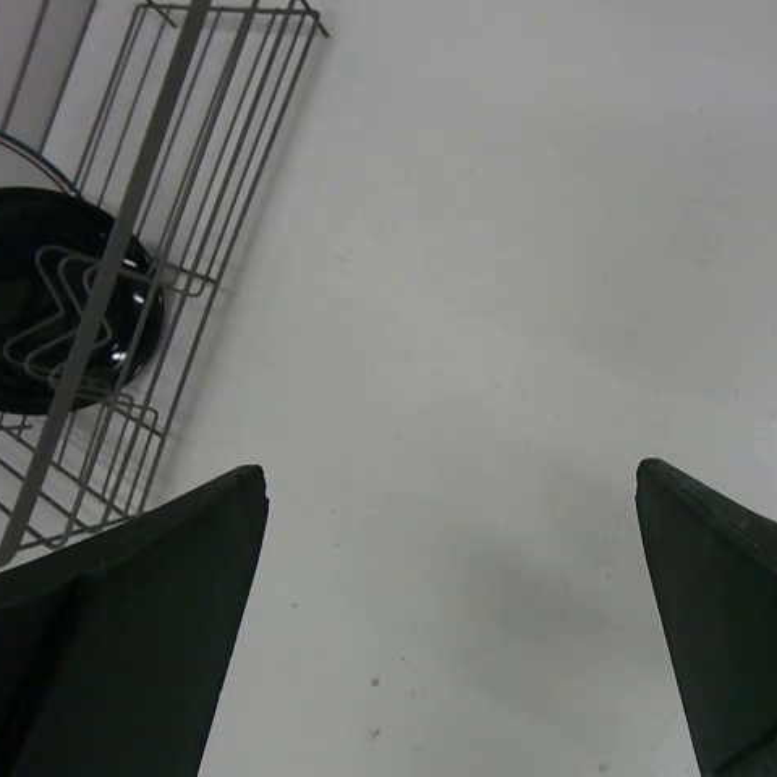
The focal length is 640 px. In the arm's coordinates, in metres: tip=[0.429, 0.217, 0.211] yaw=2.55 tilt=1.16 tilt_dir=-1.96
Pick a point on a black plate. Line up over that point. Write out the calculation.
Black plate: pixel (18, 303)
Spot straight below the gripper: (627, 512)
Gap right in the image ≈ -0.357 m
Gap up in the image ≈ 0.141 m
Image right, in the arm's axes = (cos(yaw), sin(yaw)) = (cos(2.55), sin(2.55)) = (-0.830, 0.558)
Image up, in the arm's axes = (-sin(yaw), cos(yaw)) = (-0.558, -0.830)
Move = gap right × image right + gap up × image up = -0.357 × (-0.830, 0.558) + 0.141 × (-0.558, -0.830) = (0.218, -0.316) m
Goal = tip + move = (0.429, 0.217) + (0.218, -0.316) = (0.647, -0.099) m
Distance to move = √(0.218² + (-0.316)²) = 0.384 m
Already lined up (within 0.02 m)? 0.384 ≥ 0.02, so no
